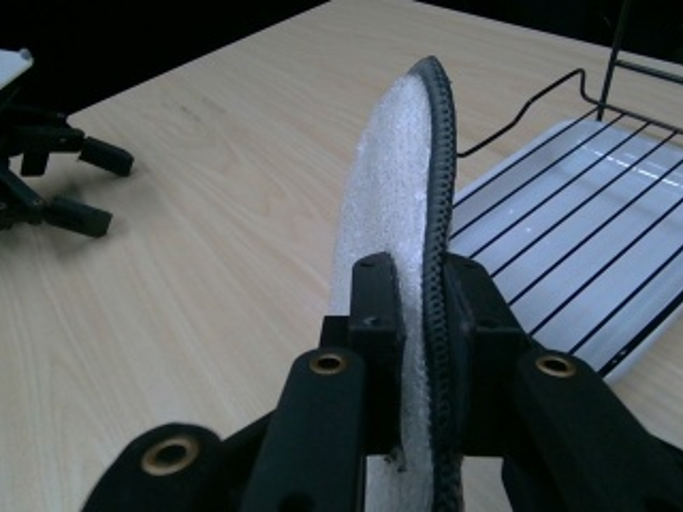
For this image, is pixel (658,378) less than 9 centimetres away from the camera? (Y/N) Answer: N
Checking: how far is pixel (180,395) from my camera right now (cm)? Tell me briefly. Answer: Estimated at 26.3 centimetres.
Pixel (472,39) nearer to the lens than pixel (242,182)? (Y/N) Answer: N
Looking at this photo, what's the depth of pixel (532,84) (cm)? Tell me briefly. Answer: Around 40.8 centimetres.
how much further back is pixel (304,94) compared to pixel (602,103)
Report lengths in cm. Answer in a sentence. Answer: My estimate is 16.8 centimetres.
Distance of pixel (180,395) relative to pixel (242,182) (cm)? Tell me briefly. Answer: Estimated: 19.0 centimetres.
I need the actual distance from pixel (472,39) to pixel (304,94), not the on-screen one. Report lengths in cm. Tell me briefly. Answer: Straight line: 19.4 centimetres.
Measure how far pixel (658,378) and pixel (602,103) are from each other. Report lengths in cm. Tell me briefly. Answer: ~19.4 centimetres
